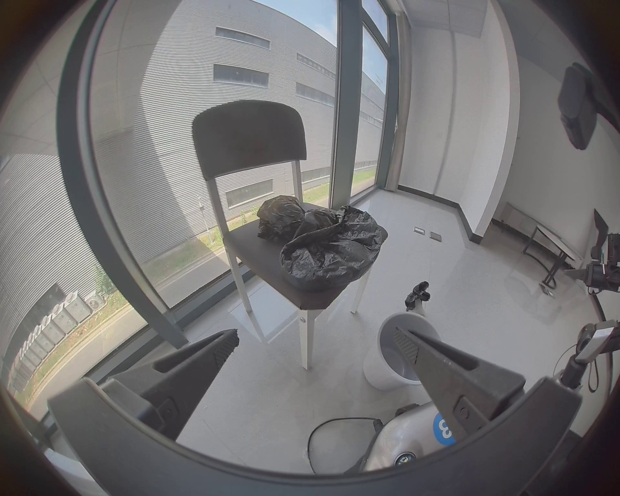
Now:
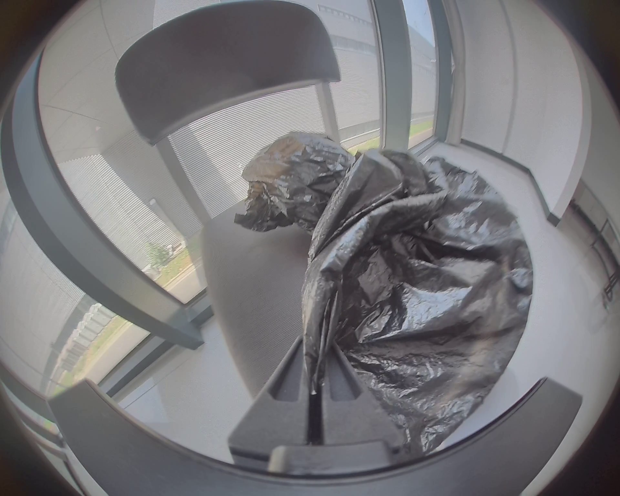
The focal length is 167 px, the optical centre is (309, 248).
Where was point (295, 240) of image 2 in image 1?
[285, 239]
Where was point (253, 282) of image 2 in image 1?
[270, 252]
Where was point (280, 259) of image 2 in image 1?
[280, 245]
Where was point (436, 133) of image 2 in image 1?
[377, 182]
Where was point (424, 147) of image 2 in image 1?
[366, 193]
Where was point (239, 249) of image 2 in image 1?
[258, 242]
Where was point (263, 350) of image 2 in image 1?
[279, 270]
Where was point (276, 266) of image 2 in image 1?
[279, 247]
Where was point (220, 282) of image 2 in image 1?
[251, 254]
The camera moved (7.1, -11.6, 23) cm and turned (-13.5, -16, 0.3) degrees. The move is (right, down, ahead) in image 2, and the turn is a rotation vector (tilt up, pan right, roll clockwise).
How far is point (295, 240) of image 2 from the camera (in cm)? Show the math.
Same point in image 1: (285, 239)
Lens distortion: small
Corrected for the turn = (285, 239) rotated by (13.5, 16, -0.3) degrees = (332, 198)
Parallax in y = 198 - 240 = -42 px
Pixels from centre = 198 - 248 = -50 px
Depth = (focal length * move down - pixels from centre * move ahead) / parallax = (167 * (-11.6) - (-50) * 23) / (-42) = (-1937.2 - (-1150)) / (-42) = -787.2 / (-42) = 18.7 cm
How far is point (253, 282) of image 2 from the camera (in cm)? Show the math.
Same point in image 1: (270, 252)
Lens distortion: small
Corrected for the turn = (270, 252) rotated by (13.5, 16, -0.3) degrees = (317, 212)
Parallax in y = 212 - 282 = -70 px
Pixels from centre = 212 - 248 = -36 px
Depth = (focal length * move down - pixels from centre * move ahead) / parallax = (167 * (-11.6) - (-36) * 23) / (-70) = (-1937.2 - (-828)) / (-70) = -1109.2 / (-70) = 15.8 cm
